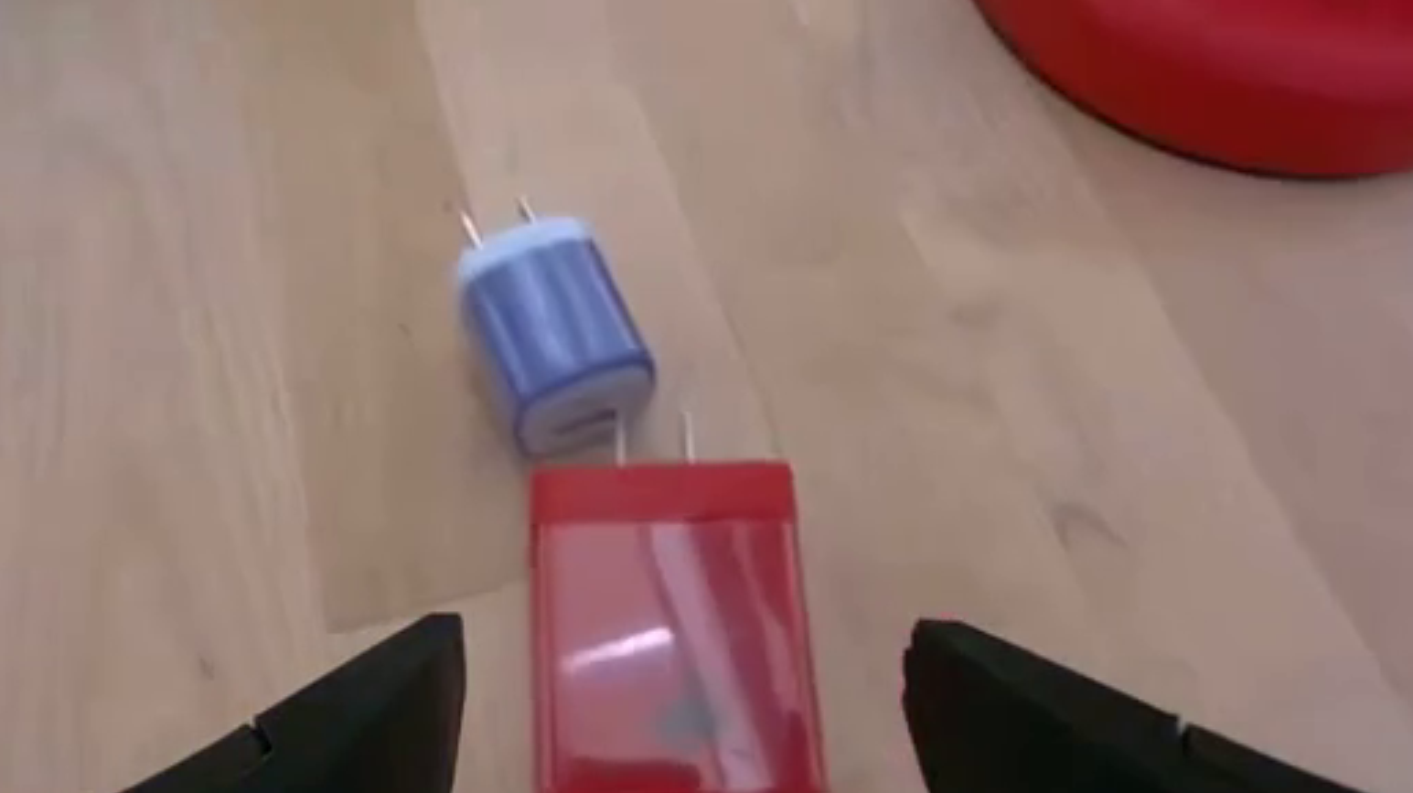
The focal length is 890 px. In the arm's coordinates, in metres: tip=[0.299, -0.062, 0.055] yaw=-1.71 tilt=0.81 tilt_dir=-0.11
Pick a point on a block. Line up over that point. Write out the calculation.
Block: at (676, 665)
Where the gripper would land: (671, 694)
Offset right in the picture ≈ 0.000 m
Offset up in the picture ≈ 0.004 m
Picture right, in the arm's axes = (cos(yaw), sin(yaw)) = (cos(-1.71), sin(-1.71)) = (-0.139, -0.990)
Picture up, in the arm's axes = (-sin(yaw), cos(yaw)) = (0.990, -0.139)
Move = offset right · picture right + offset up · picture up = 0.000 · (-0.139, -0.990) + 0.004 · (0.990, -0.139) = (0.004, -0.001) m
New position = tip + move = (0.299, -0.062) + (0.004, -0.001) = (0.303, -0.063) m
Length of the move = √(0.004² + (-0.001)²) = 0.004 m
Already lined up (within 0.02 m)? 0.004 < 0.02, so yes
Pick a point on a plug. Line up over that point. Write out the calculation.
Plug: at (555, 338)
Where the gripper would land: (671, 694)
Offset right in the picture ≈ -0.019 m
Offset up in the picture ≈ 0.062 m
Picture right, in the arm's axes = (cos(yaw), sin(yaw)) = (cos(-1.71), sin(-1.71)) = (-0.139, -0.990)
Picture up, in the arm's axes = (-sin(yaw), cos(yaw)) = (0.990, -0.139)
Move = offset right · picture right + offset up · picture up = -0.019 · (-0.139, -0.990) + 0.062 · (0.990, -0.139) = (0.064, 0.010) m
New position = tip + move = (0.299, -0.062) + (0.064, 0.010) = (0.363, -0.052) m
Length of the move = √(0.064² + 0.010²) = 0.065 m
Already lined up (within 0.02 m)? 0.065 ≥ 0.02, so no
